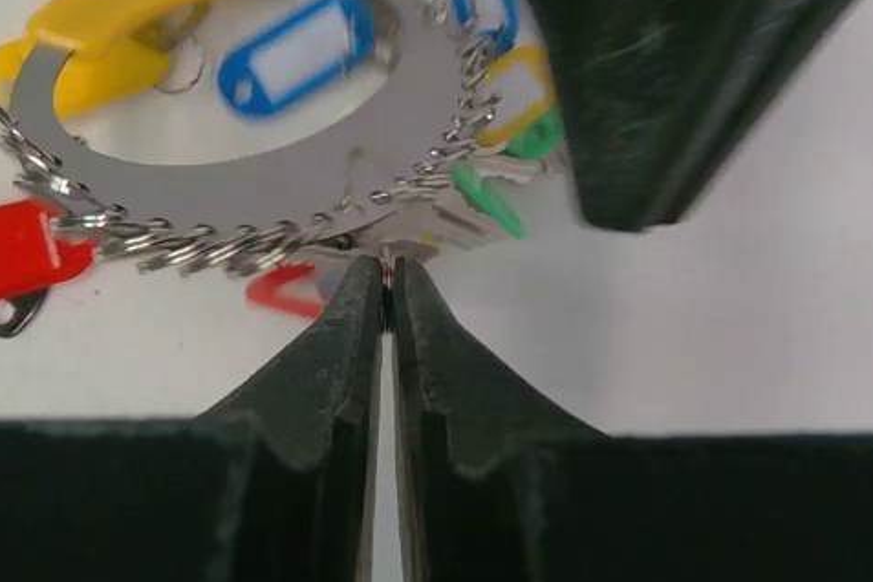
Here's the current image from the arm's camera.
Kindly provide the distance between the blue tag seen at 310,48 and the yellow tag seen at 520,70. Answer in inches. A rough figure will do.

Roughly 3 inches.

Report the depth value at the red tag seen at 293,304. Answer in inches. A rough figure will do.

Roughly 9 inches.

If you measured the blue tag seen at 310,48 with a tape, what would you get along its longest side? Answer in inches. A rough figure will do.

Roughly 2 inches.

